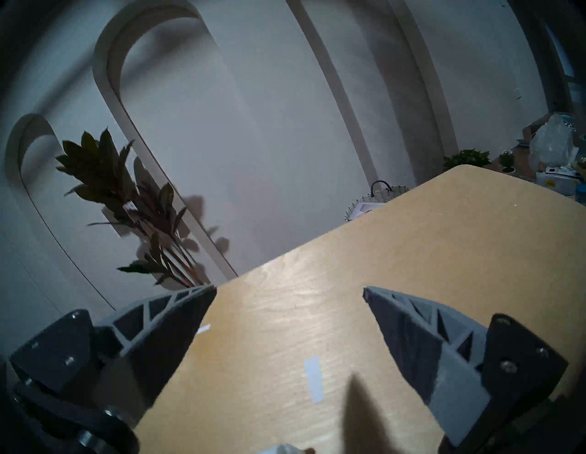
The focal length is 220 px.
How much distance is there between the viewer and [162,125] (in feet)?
4.868

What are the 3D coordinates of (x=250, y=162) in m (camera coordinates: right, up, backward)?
(-0.292, 0.479, -1.652)

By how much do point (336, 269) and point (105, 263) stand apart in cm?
226.5

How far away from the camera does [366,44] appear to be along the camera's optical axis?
1439mm

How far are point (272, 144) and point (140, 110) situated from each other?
99.5 cm

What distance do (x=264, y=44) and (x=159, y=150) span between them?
1.025 m

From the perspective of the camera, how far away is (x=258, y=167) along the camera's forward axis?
1672 millimetres

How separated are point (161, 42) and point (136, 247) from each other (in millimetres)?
1492

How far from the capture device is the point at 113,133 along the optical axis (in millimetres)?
1280

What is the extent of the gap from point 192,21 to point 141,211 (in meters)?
1.341

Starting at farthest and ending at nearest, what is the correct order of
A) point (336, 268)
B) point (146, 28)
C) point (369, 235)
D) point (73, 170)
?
point (146, 28)
point (73, 170)
point (369, 235)
point (336, 268)

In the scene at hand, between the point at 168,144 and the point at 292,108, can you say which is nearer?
the point at 292,108

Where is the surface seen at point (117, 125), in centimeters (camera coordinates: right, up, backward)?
(-112.2, 65.7, -126.8)

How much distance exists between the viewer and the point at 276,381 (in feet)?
0.671

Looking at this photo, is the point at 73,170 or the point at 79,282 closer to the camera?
the point at 73,170

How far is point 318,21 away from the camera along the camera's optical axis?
1.355m

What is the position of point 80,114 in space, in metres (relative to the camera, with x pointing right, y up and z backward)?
(-1.410, 0.751, -1.192)

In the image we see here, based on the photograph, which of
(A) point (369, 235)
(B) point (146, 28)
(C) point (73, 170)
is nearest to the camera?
(A) point (369, 235)

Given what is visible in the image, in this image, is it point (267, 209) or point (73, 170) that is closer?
point (73, 170)

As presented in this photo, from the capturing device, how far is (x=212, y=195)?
5.617ft

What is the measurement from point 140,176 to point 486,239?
173.2 centimetres

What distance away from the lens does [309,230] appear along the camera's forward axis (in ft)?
6.277

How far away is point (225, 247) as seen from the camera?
1.878m
